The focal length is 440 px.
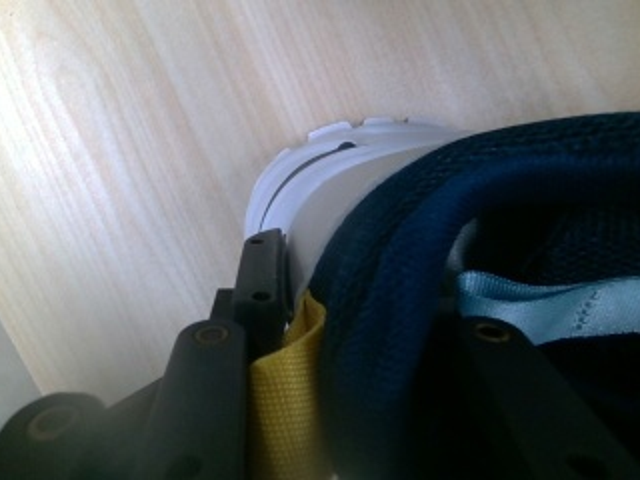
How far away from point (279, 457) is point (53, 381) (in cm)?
15.0

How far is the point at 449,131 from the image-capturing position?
14.4 centimetres

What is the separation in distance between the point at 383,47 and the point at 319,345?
10.7 centimetres

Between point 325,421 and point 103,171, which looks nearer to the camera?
point 325,421

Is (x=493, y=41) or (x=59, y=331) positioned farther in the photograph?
(x=59, y=331)

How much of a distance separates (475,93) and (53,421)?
0.468 feet

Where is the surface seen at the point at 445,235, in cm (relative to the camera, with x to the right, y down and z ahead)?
(2.1, -0.1, 7.5)

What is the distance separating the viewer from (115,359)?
6.59 inches

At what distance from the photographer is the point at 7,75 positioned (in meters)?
0.147

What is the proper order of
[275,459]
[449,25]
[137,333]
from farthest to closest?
[137,333], [449,25], [275,459]

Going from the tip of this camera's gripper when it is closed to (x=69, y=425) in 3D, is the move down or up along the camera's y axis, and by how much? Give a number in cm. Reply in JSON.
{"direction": "down", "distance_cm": 1.7}

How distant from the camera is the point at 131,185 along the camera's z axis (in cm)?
15.3

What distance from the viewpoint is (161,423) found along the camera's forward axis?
5.4 centimetres

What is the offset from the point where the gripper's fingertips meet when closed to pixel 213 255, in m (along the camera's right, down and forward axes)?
(-0.039, -0.003, 0.045)

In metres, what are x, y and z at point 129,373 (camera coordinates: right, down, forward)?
(-0.077, 0.054, 0.168)

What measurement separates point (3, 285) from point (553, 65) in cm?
21.3

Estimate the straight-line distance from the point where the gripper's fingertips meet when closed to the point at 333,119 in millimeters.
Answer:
60

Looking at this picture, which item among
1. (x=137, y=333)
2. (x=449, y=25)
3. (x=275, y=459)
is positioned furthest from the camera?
(x=137, y=333)

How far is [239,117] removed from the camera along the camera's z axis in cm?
14.8

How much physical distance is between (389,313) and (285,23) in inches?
4.37

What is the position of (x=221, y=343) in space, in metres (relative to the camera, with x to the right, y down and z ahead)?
(-0.017, 0.017, 0.071)

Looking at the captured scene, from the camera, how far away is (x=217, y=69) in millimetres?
145

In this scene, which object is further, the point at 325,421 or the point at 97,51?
the point at 97,51

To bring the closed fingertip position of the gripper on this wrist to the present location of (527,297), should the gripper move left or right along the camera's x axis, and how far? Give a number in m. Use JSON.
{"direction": "right", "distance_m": 0.042}

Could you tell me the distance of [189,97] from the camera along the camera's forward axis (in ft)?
0.482

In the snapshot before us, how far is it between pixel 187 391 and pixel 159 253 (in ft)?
0.355

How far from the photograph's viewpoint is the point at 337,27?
5.55 inches
